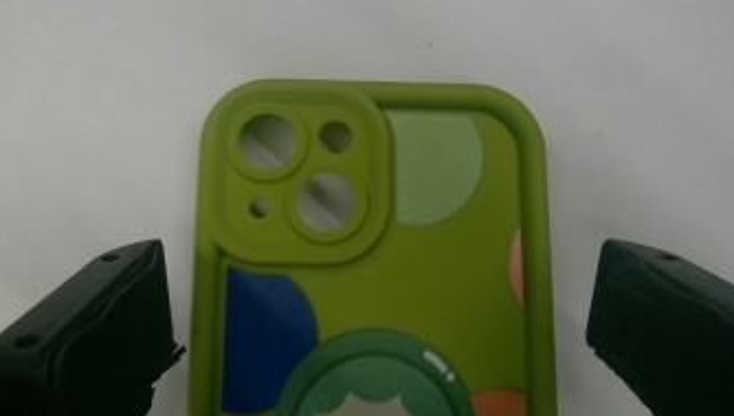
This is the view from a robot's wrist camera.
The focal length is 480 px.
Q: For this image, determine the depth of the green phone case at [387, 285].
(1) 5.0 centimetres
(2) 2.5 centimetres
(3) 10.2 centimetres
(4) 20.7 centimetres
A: 3
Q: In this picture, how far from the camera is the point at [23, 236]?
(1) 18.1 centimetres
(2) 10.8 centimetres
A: 2
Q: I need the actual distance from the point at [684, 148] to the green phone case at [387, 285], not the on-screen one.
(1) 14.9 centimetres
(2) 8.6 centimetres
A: 2
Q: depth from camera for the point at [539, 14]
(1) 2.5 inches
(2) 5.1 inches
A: 2
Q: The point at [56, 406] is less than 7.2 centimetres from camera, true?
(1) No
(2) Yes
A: 2
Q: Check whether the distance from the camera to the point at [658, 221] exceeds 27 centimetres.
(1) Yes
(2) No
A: 2
